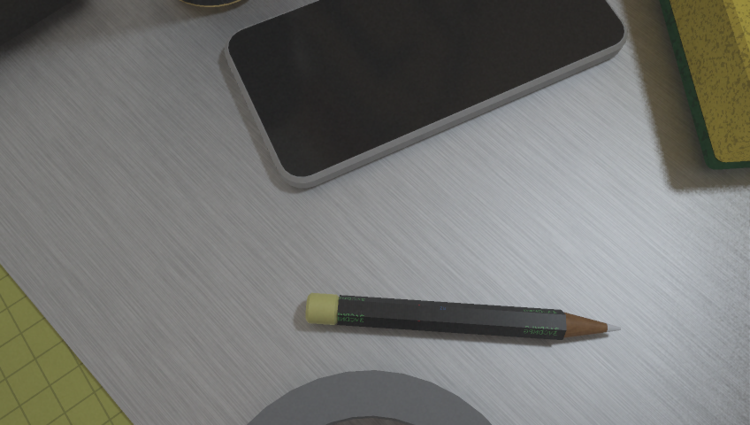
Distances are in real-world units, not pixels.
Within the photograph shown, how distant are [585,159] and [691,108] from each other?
5.1cm

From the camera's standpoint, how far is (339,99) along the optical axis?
24.1cm

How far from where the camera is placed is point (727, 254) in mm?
230

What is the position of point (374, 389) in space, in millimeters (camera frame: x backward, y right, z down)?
(-188, 0, 55)

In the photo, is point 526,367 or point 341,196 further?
point 341,196

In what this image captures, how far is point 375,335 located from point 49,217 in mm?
132

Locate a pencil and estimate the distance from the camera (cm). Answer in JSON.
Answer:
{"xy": [449, 317], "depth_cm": 21.0}

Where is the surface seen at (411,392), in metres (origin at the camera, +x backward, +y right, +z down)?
(-0.188, 0.011, 0.056)

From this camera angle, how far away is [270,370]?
213mm

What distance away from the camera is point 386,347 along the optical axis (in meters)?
0.217

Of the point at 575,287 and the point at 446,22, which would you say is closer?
the point at 575,287

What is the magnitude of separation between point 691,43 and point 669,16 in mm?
22

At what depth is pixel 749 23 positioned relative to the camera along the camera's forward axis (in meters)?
0.218

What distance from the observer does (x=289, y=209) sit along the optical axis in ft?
0.768

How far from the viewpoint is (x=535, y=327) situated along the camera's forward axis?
8.25 inches

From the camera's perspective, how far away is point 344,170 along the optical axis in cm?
23.5

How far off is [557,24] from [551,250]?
0.097m
